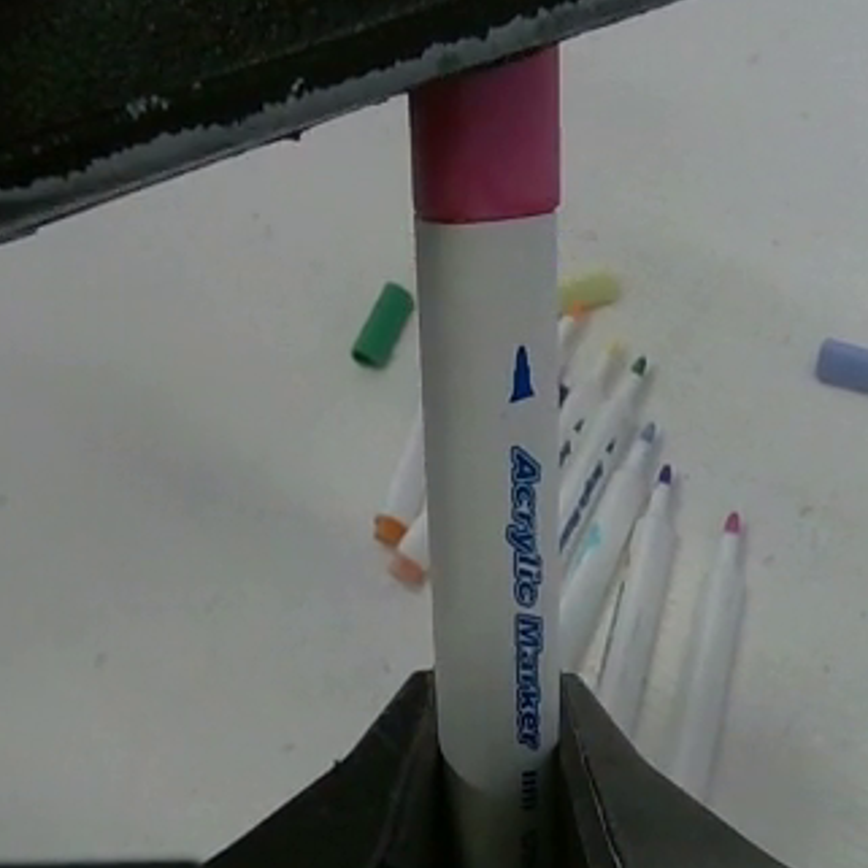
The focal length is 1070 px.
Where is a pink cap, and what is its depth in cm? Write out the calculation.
Location: (482, 125)
Edges: (412, 136), (558, 136)
Span in pixels = 558 - 412 = 146 px
True span: about 1.4 cm
Distance from the camera = focal length * true span / span in pixels = 1070 * 1.4 / 146 = 10.3 cm
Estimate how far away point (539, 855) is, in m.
0.120
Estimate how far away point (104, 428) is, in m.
0.417
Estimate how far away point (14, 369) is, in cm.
44.6
